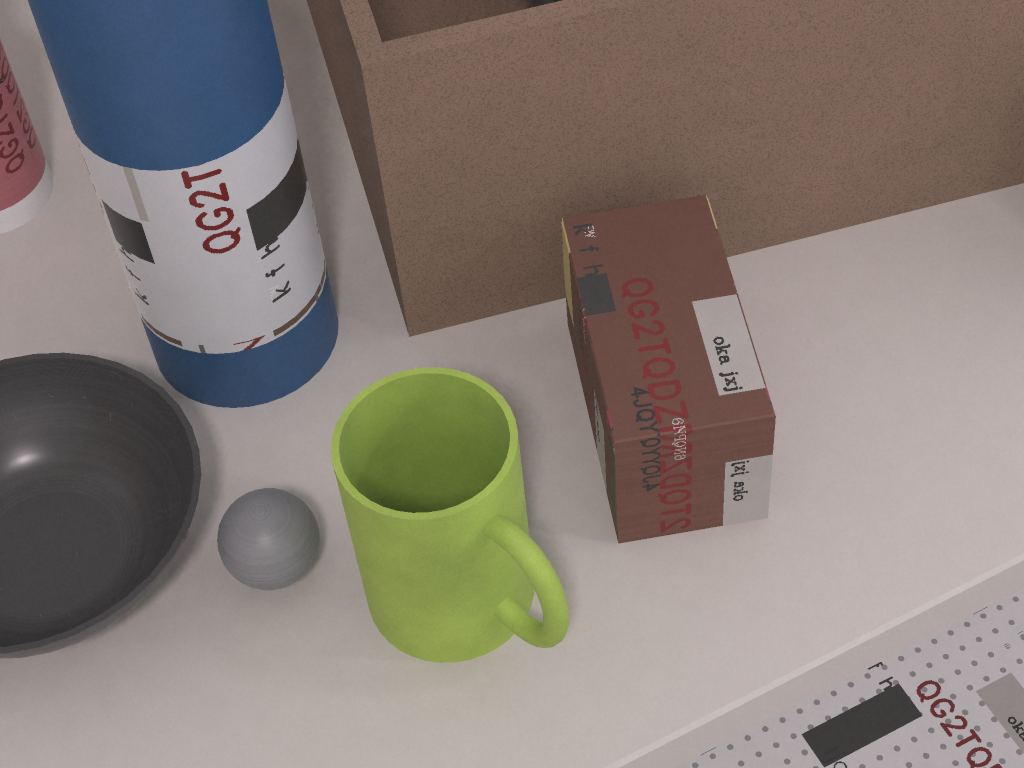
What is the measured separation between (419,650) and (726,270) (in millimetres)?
204

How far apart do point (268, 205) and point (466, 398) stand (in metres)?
0.121

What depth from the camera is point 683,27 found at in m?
0.755

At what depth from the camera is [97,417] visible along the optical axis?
0.813 m

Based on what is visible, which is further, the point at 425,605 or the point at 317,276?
the point at 317,276

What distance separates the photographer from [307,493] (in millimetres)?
808

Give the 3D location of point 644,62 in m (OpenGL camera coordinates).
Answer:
(0.055, 0.134, -0.764)

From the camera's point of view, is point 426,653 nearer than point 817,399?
Yes

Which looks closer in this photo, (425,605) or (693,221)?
(425,605)

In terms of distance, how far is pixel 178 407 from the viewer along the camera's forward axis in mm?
782

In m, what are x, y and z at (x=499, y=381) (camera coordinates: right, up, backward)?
(-0.006, 0.001, -0.840)

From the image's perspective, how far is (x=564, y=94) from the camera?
76.6cm

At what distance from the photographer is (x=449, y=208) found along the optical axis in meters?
0.800

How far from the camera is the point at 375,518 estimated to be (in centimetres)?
67.6

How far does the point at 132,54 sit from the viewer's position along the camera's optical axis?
0.670 metres

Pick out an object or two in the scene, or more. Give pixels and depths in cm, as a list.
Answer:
- box [667, 369]: 74.3 cm

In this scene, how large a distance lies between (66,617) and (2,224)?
0.778 feet

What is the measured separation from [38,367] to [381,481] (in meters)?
0.172
